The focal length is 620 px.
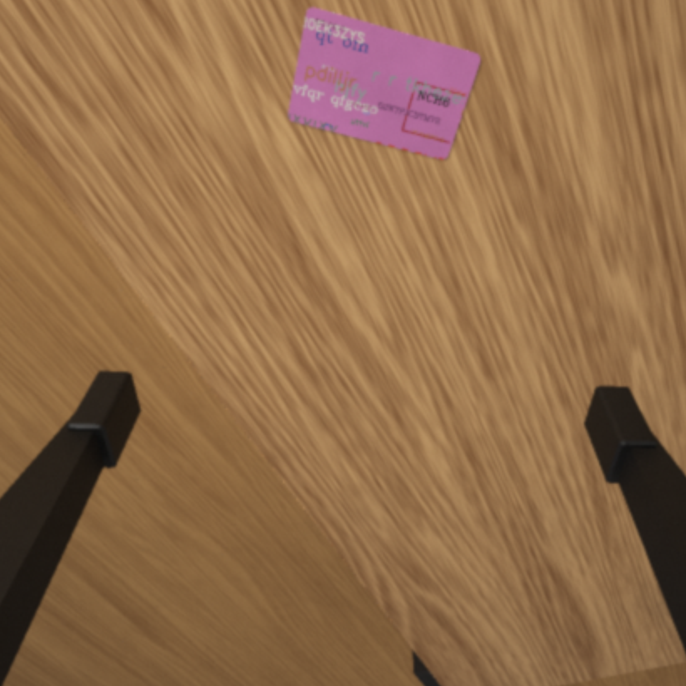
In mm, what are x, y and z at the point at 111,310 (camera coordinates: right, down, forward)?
(-483, -69, 1301)

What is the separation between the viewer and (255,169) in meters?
0.333

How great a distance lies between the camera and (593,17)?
0.282 metres

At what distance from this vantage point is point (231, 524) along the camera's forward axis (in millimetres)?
1712

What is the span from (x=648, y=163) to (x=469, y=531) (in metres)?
0.320

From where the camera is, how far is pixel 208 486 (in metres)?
1.621

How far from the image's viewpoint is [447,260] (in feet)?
1.186

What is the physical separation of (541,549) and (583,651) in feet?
0.594

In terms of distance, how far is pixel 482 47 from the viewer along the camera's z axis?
0.959ft

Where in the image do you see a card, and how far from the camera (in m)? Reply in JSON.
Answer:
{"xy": [380, 84], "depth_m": 0.303}

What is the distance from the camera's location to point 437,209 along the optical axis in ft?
1.125

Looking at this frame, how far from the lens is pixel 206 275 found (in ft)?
1.226

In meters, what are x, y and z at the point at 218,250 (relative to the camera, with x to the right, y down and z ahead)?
(-0.073, -0.055, 0.363)
